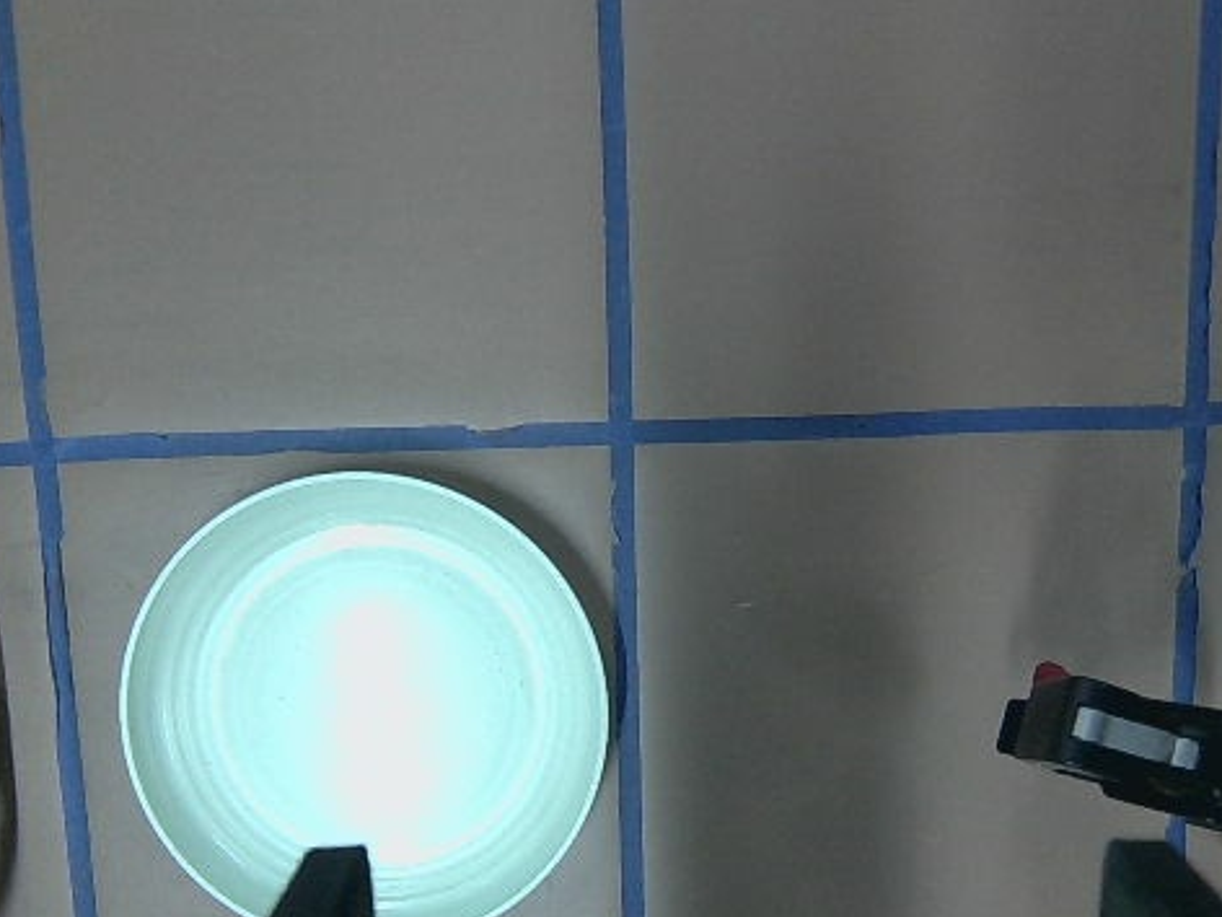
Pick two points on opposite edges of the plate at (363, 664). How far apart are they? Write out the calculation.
Physical span ≈ 19.8 cm
Edges: (125, 655), (603, 757)
Span in the image = √((603 − 125)² + (757 − 655)²) = 489 px
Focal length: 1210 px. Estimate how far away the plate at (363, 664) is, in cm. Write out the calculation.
Depth = focal length × physical span ÷ span in the image = 1210 × 19.8 ÷ 489 = 49.0 cm
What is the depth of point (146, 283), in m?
0.484
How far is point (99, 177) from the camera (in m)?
0.478
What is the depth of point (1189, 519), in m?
0.507
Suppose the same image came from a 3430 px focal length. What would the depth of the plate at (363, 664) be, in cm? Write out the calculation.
Depth = focal length × physical span ÷ span in the image = 3430 × 19.8 ÷ 489 = 138.9 cm
